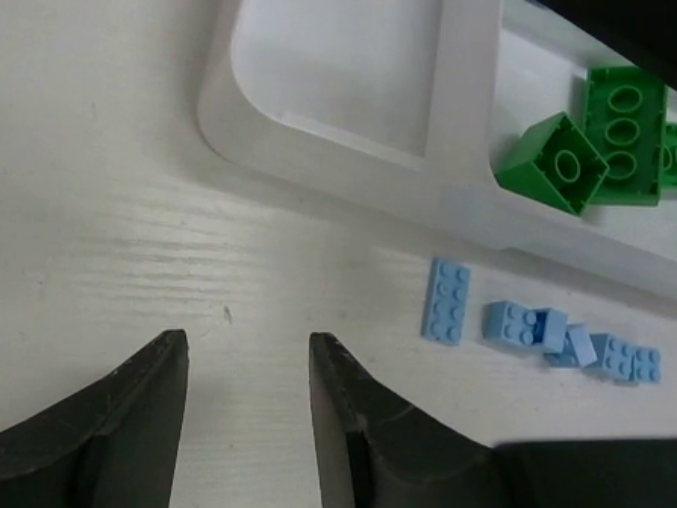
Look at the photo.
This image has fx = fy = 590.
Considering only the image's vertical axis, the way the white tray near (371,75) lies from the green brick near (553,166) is up.
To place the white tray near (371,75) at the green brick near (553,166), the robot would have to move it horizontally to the right in the image.
